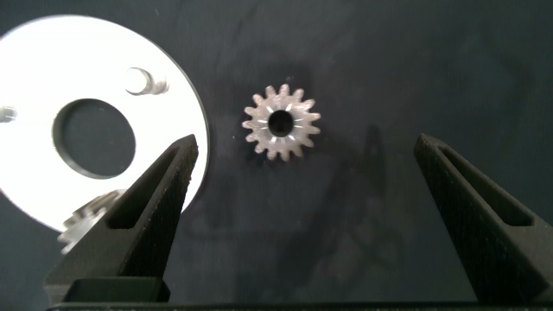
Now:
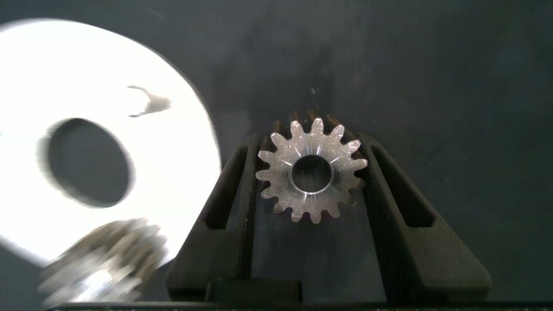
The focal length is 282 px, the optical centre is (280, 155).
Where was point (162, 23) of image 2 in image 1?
[162, 18]
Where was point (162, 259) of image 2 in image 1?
hidden
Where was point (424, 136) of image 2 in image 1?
[381, 118]
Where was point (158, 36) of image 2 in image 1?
[158, 29]
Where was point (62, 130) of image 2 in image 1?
[69, 109]
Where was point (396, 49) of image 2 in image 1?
[356, 45]
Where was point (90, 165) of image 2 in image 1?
[94, 140]
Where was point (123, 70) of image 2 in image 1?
[128, 57]
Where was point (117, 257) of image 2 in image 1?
hidden
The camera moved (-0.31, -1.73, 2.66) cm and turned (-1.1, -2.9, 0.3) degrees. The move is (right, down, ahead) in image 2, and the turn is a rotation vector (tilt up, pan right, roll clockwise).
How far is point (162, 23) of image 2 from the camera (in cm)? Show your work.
Match in image 1: (162, 18)
Lens distortion: small
Without the rotation = (162, 18) rotated by (1.1, 2.9, -0.3) degrees = (177, 15)
Shift in x = 177 - 162 = 15 px
Pixels from centre = 177 - 280 = -103 px
Depth = (focal length × move right - pixels from centre × move ahead) / shift = (282 × (-0.31) - (-103) × 2.66) / 15 = (-87.42 - (-273.98)) / 15 = 186.56 / 15 = 12.4 cm
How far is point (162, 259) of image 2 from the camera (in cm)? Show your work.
Match in image 1: hidden, so can't triangulate
Estimated depth ≈ 16.0 cm
